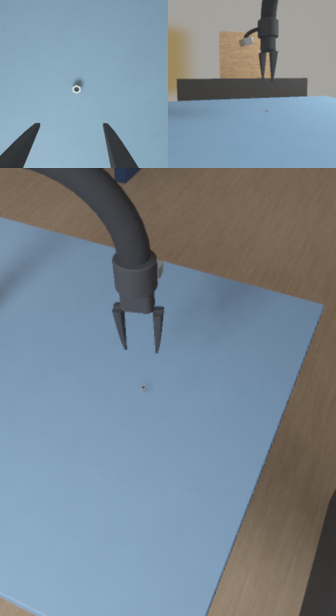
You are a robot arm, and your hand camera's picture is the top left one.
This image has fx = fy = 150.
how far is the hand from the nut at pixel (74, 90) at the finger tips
That's about 10.8 cm.
